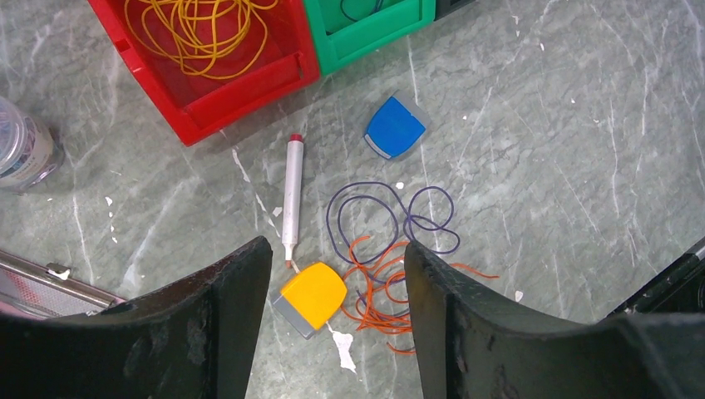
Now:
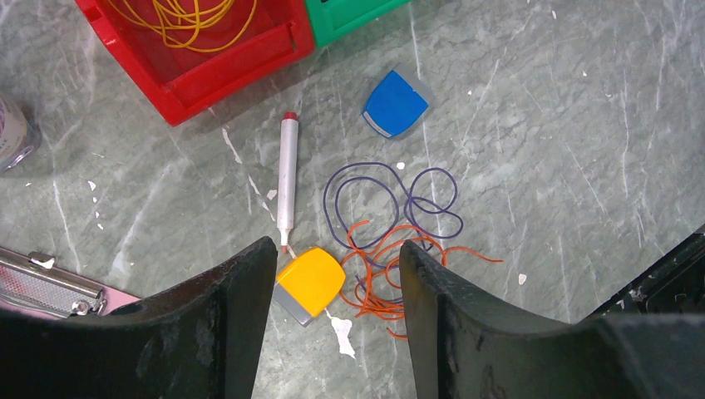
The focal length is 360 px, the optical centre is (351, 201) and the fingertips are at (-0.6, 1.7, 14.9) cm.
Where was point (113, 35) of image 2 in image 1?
[139, 63]
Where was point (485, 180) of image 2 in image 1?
[481, 200]
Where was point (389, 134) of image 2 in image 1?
[389, 155]
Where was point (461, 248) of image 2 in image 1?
[459, 265]
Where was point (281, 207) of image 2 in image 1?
[286, 223]
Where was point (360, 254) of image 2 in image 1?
[361, 269]
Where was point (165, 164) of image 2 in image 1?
[177, 181]
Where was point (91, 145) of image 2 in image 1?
[109, 164]
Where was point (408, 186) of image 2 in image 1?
[407, 205]
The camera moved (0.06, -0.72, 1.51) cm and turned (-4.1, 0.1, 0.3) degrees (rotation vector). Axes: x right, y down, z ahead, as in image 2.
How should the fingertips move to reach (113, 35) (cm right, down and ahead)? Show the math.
Same point in image 1: (139, 63)
Lens distortion: small
With the camera's turn undone = (139, 63) rotated by (4.1, -0.1, -0.3) degrees = (131, 34)
Disparity in x = 131 - 113 = 18 px
Pixels from centre = 131 - 351 = -220 px
Depth = (focal length * move right - pixels from centre * move ahead) / disparity = (360 * 0.06 - (-220) * 1.51) / 18 = (21.6 - (-332.2)) / 18 = 353.8 / 18 = 19.7 cm
Right of the camera ~ -13.2 cm
Down from the camera ~ -9.2 cm
Offset = (right, down, depth) - fingertips = (-13.2, -9.2, 19.7) - (-0.6, 1.7, 14.9) = (-12.6, -10.9, 4.8) cm
Would closing now pinch that exact spot? no
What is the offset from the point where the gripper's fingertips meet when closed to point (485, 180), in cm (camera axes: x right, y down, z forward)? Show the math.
Same point in image 1: (481, 200)
Lens distortion: small
With the camera's turn undone = (481, 200) rotated by (4.1, -0.1, -0.3) degrees = (481, 174)
Disparity in y = 174 - 180 = -6 px, too small to triangulate
Depth ~ 33.3 cm
Right of the camera = (x - centre x) * depth / focal length = (485 - 351) * 33.3 / 360 = 12.4 cm
Down from the camera = (y - centre y) * depth / focal length = (180 - 201) * 33.3 / 360 = -1.9 cm
Offset = (right, down, depth) - fingertips = (12.4, -1.9, 33.3) - (-0.6, 1.7, 14.9) = (13.0, -3.6, 18.4) cm
Would closing now pinch that exact spot? no
